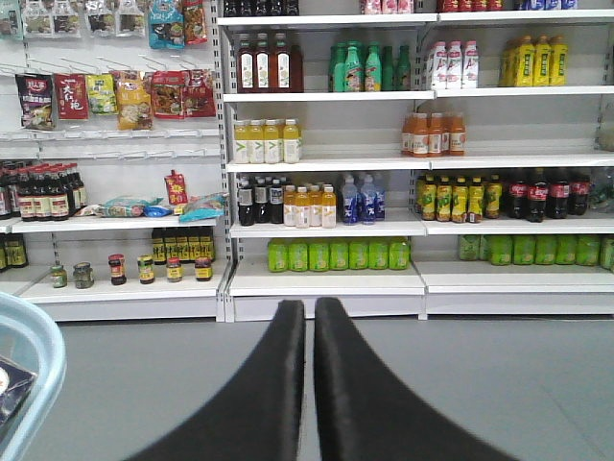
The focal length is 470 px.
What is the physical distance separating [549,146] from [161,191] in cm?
190.8

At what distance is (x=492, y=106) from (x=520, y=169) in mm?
325

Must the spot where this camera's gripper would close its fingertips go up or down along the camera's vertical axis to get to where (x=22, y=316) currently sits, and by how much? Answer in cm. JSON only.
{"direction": "down", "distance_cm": 4.0}

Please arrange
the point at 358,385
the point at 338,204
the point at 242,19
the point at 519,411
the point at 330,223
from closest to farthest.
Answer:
1. the point at 358,385
2. the point at 519,411
3. the point at 242,19
4. the point at 330,223
5. the point at 338,204

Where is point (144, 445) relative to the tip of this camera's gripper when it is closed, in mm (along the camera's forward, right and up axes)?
(1317, -478, -662)

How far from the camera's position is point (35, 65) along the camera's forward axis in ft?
7.327

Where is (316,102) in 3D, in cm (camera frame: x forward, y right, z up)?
(224.2, 5.7, 53.3)

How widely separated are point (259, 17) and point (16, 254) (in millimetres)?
1660

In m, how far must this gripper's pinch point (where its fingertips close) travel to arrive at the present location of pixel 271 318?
2.071

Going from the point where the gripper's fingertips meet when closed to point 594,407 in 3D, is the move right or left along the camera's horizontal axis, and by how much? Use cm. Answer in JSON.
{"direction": "right", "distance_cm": 95.2}

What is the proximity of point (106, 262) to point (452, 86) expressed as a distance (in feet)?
6.095

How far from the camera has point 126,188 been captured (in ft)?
7.778

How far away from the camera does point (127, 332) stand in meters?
2.085

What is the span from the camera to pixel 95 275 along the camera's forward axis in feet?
7.554

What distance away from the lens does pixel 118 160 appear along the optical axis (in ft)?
7.647

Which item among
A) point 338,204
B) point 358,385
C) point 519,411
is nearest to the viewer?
point 358,385

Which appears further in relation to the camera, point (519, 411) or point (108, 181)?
point (108, 181)

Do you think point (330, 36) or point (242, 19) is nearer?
point (242, 19)

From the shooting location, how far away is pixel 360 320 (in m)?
2.144

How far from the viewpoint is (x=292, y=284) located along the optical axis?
2153 millimetres

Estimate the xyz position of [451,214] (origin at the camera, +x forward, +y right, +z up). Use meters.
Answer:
(2.167, 0.673, 0.001)

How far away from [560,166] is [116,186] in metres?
2.121

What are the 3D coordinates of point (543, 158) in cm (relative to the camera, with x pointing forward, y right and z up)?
(207.7, 104.4, 24.4)

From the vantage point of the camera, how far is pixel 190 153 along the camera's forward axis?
2.312 meters

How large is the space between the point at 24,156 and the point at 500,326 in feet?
7.712

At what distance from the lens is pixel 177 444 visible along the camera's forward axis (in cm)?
6.1

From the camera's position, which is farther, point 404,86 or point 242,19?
point 404,86
